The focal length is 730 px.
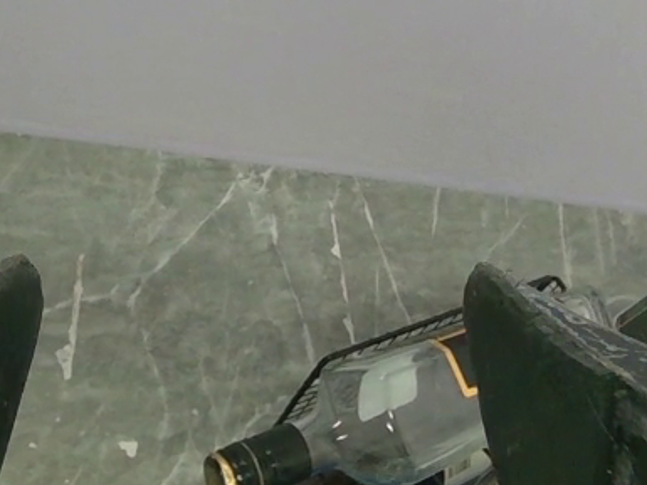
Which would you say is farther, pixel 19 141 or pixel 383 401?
pixel 19 141

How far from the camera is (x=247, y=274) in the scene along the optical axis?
0.610 m

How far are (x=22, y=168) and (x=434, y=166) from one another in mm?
390

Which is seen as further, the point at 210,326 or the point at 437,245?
the point at 437,245

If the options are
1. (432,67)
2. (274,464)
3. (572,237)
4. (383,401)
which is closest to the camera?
(274,464)

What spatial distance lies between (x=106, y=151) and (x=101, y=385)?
217 millimetres

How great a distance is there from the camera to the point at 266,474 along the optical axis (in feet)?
1.152

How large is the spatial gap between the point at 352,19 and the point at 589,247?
0.374 m

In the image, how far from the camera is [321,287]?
2.056 ft

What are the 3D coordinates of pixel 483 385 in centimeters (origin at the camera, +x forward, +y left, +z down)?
(13.9, -2.9, 2.6)

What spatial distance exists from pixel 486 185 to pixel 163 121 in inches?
13.56

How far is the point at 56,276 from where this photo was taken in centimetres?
54.6

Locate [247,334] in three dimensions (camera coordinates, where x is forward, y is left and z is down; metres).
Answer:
(0.577, 0.061, 0.072)

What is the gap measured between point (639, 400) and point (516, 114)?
2.109 feet

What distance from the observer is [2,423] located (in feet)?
0.426

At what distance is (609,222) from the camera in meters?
0.813

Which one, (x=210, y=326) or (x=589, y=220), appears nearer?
(x=210, y=326)

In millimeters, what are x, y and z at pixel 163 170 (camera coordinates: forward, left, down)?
(638, 143, -65)

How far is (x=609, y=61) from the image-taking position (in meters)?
0.651

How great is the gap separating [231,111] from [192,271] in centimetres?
14.7

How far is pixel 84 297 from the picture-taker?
54.4 cm

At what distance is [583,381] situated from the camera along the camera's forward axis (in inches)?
3.68

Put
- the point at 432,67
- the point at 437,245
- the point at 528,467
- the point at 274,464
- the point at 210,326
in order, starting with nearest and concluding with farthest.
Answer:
1. the point at 528,467
2. the point at 274,464
3. the point at 210,326
4. the point at 432,67
5. the point at 437,245
